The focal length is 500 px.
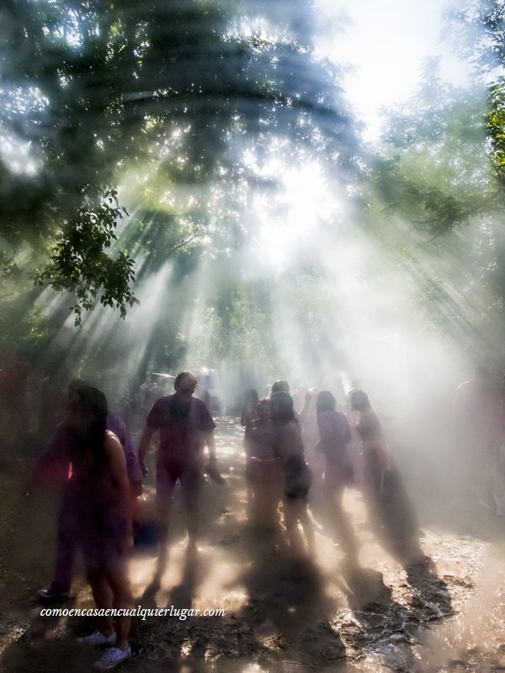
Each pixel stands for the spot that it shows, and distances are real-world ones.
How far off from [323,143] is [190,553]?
897 cm

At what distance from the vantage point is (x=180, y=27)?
903 cm

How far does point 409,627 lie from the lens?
391 centimetres

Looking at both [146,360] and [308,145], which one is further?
[146,360]

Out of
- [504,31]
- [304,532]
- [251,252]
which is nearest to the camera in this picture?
[304,532]

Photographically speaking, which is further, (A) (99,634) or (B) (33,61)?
(B) (33,61)

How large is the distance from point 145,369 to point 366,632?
79.6 feet

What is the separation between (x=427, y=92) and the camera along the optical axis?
18688 mm

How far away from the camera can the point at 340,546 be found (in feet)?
19.3

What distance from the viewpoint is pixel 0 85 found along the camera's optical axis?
25.0 ft

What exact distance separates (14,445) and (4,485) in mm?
3107

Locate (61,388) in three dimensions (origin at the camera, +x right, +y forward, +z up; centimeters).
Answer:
(-402, 1062, -109)

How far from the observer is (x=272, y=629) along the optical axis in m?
3.87

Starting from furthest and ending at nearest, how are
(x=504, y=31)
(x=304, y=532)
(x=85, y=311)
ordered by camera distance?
(x=85, y=311) → (x=504, y=31) → (x=304, y=532)

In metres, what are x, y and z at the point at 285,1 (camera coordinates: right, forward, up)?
(0.66, 10.02, 6.68)

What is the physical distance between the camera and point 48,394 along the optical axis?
10.3 metres

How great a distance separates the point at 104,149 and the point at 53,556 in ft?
21.0

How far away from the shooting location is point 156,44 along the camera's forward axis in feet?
29.8

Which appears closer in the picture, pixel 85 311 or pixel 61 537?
pixel 61 537

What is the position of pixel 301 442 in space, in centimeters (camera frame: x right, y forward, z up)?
(52, 534, -113)

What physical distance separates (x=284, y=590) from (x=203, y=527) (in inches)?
85.8

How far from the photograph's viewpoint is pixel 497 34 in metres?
12.8

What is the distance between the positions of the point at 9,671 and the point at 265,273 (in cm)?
3470
